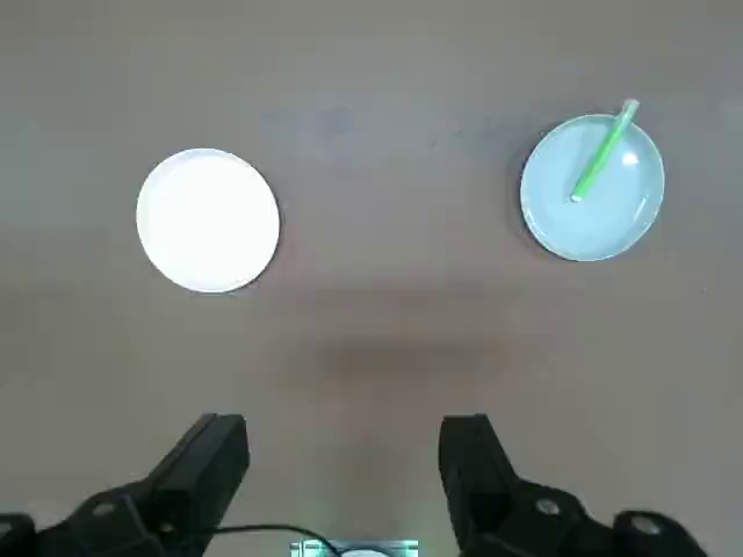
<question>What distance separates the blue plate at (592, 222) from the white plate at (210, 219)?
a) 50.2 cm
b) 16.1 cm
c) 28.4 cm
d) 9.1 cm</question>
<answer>a</answer>
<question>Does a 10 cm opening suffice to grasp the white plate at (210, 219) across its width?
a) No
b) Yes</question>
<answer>a</answer>
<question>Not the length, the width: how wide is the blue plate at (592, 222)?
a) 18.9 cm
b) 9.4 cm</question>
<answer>a</answer>
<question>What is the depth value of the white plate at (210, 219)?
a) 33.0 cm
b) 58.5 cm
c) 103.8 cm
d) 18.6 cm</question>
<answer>b</answer>
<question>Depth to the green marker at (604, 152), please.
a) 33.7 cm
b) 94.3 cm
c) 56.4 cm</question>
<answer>c</answer>
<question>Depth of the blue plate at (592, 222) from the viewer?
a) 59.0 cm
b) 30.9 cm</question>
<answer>a</answer>
